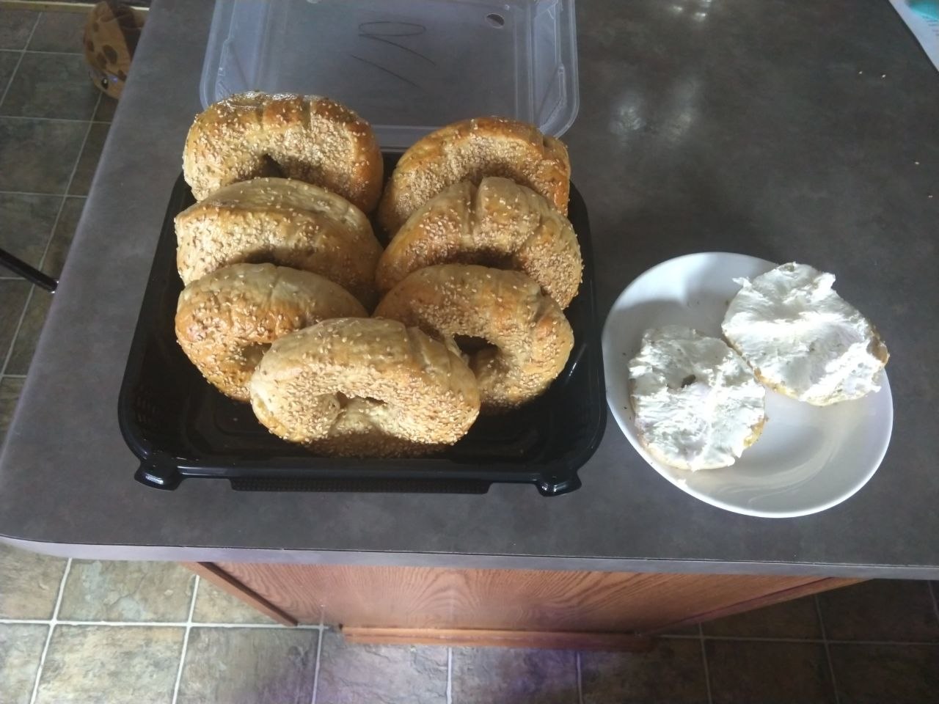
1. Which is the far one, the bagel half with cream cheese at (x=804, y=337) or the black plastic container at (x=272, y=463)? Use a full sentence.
Between the bagel half with cream cheese at (x=804, y=337) and the black plastic container at (x=272, y=463), the more distant from the lens is the bagel half with cream cheese.
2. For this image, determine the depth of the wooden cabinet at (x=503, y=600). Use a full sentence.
The wooden cabinet at (x=503, y=600) lies at roughly 66.0 centimeters from the camera.
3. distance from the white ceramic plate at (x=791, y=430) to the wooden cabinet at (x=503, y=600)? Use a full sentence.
Measured point to point, the white ceramic plate at (x=791, y=430) and the wooden cabinet at (x=503, y=600) are 25.1 centimeters apart.
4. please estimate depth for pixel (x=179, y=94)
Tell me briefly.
Looking through the camera, pixel (x=179, y=94) is about 62.7 centimeters away.
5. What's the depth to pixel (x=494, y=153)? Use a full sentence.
Seen from the camera, pixel (x=494, y=153) lies at a depth of 49.6 centimeters.
